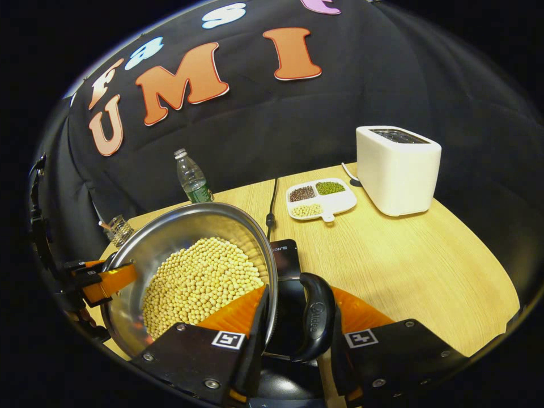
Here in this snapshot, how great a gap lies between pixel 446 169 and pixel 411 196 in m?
0.49

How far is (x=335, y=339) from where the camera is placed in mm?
59

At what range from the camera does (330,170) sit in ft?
1.72

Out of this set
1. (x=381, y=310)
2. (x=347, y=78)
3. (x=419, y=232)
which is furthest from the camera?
(x=347, y=78)

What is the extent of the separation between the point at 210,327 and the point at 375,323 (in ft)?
0.29

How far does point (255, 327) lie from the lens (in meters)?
0.08

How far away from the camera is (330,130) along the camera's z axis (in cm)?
54.8

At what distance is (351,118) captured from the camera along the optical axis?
1.684 feet

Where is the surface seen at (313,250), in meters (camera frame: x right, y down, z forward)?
(0.066, 0.084, 0.278)

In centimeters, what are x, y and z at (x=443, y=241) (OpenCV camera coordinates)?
(27.3, 6.8, 18.8)

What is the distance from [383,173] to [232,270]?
0.27m

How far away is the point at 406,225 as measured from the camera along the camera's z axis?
0.816ft

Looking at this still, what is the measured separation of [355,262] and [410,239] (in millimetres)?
104

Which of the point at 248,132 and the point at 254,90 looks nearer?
the point at 254,90

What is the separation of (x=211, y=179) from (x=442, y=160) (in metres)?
0.91

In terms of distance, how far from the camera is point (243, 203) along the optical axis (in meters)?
0.50

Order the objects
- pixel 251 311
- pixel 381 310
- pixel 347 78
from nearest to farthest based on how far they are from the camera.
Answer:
pixel 251 311
pixel 381 310
pixel 347 78

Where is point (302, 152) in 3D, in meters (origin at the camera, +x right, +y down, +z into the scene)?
(0.104, -0.203, 0.604)

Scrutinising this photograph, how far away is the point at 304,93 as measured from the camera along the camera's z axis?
0.47m

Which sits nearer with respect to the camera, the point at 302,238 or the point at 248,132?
the point at 302,238

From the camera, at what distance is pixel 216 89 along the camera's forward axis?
0.45m

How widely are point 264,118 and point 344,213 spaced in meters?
0.42

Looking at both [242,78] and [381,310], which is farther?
[242,78]
